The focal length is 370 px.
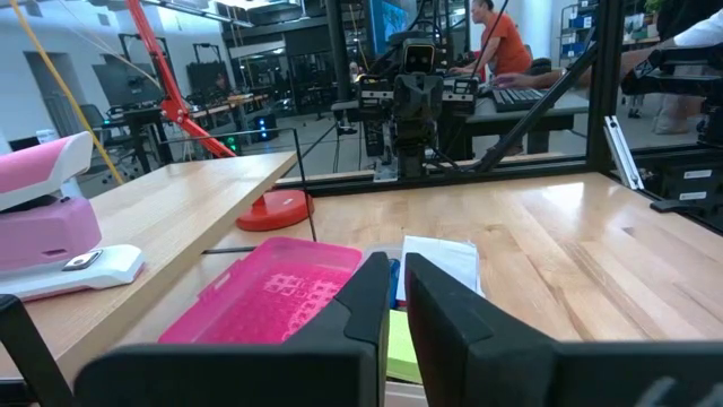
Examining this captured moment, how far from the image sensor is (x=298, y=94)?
13.881 ft

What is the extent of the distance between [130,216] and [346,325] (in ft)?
1.029

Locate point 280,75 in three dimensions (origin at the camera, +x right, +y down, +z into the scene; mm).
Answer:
(-965, -1518, 4195)

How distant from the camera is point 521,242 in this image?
48.1 cm

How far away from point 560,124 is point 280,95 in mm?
3740

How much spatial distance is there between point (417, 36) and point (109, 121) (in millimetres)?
3955

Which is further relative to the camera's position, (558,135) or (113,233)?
(558,135)

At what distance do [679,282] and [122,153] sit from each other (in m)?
4.442

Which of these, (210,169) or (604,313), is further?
(210,169)

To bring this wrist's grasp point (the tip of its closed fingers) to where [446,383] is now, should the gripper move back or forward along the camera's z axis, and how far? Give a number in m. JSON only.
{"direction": "back", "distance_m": 0.040}

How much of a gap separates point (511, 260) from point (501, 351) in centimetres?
42.5

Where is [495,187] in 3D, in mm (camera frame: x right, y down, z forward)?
(247, -38, 692)

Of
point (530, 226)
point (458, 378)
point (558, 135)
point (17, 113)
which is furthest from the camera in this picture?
point (17, 113)

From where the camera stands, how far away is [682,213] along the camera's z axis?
0.499 m

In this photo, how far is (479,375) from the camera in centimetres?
5.4

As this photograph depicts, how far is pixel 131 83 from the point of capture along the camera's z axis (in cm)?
350.4

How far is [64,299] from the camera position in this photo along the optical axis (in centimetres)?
18.7

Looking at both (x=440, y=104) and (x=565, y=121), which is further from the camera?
(x=565, y=121)

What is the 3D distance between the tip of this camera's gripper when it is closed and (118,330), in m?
0.154

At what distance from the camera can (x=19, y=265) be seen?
7.08 inches

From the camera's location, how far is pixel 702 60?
0.696 m

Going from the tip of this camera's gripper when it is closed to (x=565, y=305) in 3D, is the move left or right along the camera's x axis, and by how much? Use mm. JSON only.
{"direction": "right", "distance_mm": 183}

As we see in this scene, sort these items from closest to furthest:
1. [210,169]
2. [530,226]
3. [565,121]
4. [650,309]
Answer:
[650,309] → [210,169] → [530,226] → [565,121]

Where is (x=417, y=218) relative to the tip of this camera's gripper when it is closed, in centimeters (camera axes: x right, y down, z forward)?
(7.6, 0.0, 48.7)

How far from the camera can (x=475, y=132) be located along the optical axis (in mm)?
1085

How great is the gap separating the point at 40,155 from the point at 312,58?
4.283 meters

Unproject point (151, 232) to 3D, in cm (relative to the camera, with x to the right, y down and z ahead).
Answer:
(-15.7, 1.8, 26.8)
